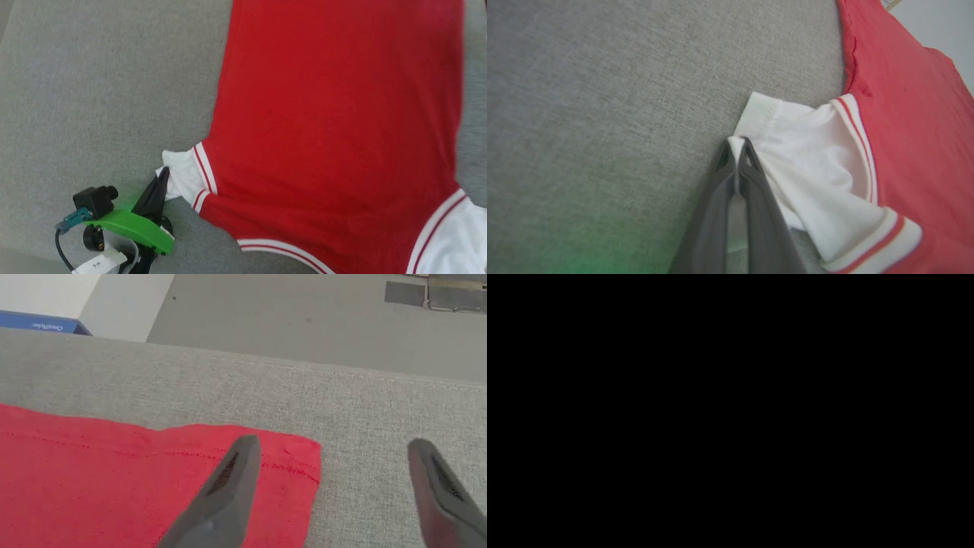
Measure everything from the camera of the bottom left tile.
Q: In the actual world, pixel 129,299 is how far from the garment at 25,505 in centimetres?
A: 51.4 cm.
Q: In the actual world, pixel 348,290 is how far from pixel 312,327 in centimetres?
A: 10.9 cm.
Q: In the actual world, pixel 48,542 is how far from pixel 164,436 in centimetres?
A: 6.7 cm.
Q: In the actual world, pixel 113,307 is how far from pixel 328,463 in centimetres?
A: 52.7 cm.
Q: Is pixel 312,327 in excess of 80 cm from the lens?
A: No.
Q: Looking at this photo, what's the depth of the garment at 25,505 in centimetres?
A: 19.6 cm.
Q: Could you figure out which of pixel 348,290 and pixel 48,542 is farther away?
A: Pixel 348,290.
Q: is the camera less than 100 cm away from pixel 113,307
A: Yes.
